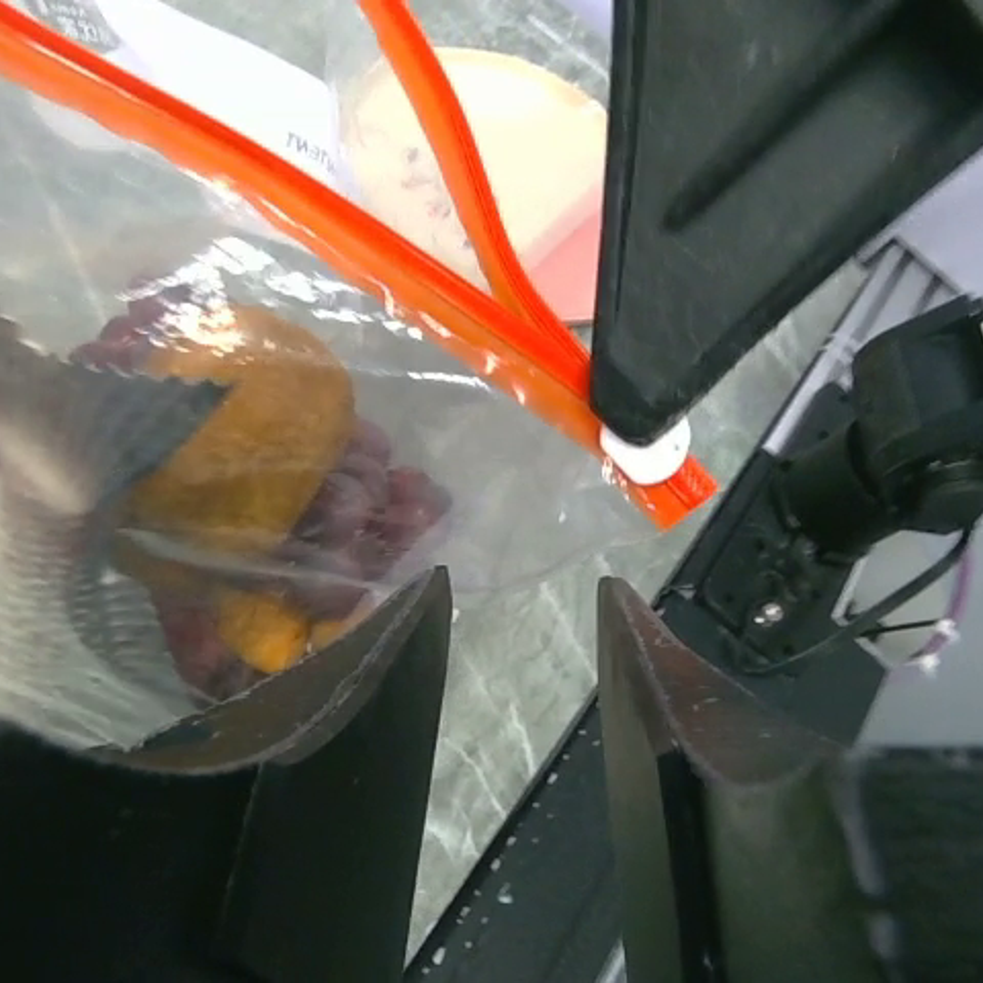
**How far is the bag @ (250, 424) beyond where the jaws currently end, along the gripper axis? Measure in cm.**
1.8 centimeters

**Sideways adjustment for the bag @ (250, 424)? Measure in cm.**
4.8 centimeters to the left

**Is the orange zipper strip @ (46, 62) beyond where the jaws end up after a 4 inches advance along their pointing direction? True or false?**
false

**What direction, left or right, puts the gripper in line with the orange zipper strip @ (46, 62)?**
left

